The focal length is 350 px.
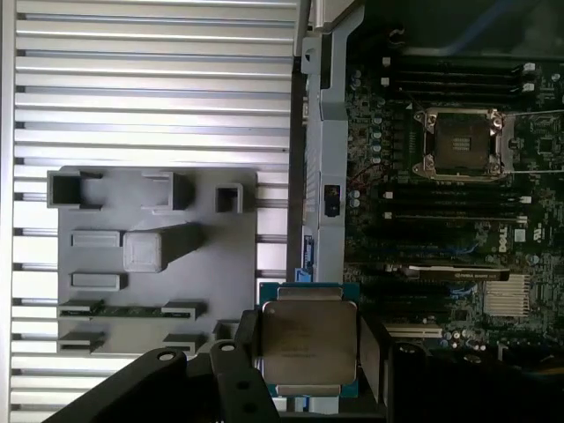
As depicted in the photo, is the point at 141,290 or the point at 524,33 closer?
the point at 524,33

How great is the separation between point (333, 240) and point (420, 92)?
0.23m

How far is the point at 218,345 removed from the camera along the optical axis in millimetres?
119

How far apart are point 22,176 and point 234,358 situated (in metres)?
0.41

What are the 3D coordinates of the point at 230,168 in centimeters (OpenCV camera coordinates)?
(-5.7, -5.1, 38.3)

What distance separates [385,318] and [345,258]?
7.6 centimetres

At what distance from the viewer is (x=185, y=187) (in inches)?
14.78

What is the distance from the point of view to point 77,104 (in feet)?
1.27

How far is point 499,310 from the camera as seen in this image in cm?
36.5

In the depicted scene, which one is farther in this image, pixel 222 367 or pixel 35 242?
pixel 35 242

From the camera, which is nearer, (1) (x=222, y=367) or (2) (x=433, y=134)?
(1) (x=222, y=367)

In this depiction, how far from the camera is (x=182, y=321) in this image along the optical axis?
36.0 cm

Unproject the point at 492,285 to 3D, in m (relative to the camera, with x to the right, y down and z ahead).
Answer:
(0.220, 0.073, 0.362)

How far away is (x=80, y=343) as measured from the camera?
0.36 m

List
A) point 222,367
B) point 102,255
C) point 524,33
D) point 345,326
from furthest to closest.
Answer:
point 102,255, point 524,33, point 345,326, point 222,367

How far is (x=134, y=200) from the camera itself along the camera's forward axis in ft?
1.25

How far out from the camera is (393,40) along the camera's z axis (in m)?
0.34

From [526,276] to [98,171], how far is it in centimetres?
47.5

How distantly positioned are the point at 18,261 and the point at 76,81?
213 millimetres

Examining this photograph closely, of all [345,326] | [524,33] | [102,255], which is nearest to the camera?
[345,326]

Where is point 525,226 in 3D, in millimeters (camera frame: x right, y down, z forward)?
(260, 11, 369)

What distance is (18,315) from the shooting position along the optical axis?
0.39m

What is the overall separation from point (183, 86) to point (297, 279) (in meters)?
0.26
